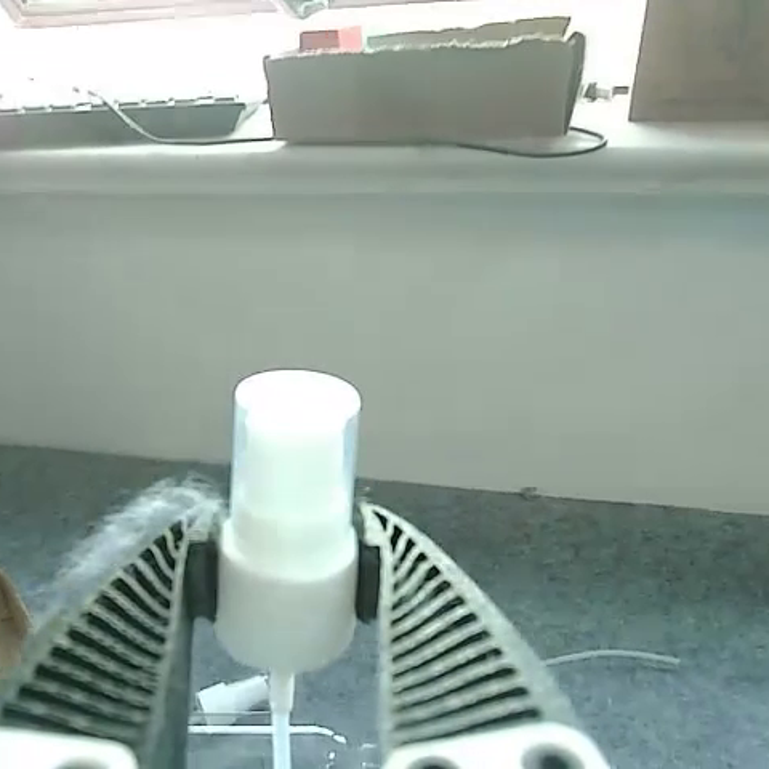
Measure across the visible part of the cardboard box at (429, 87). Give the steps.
True size ≈ 17.7 cm
Endpoints: (269, 102), (580, 74)
Size in the image = √((580 - 269)² + (102 - 74)²) = 312 px
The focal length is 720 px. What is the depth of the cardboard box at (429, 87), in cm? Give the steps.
Depth = focal length × true size / size in the image = 720 × 17.7 / 312 = 40.8 cm
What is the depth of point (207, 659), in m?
0.44
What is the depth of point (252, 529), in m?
0.11
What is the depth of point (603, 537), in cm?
50.3
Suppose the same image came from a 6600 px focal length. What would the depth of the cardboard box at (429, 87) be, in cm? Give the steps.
Depth = focal length × true size / size in the image = 6600 × 17.7 / 312 = 374.4 cm
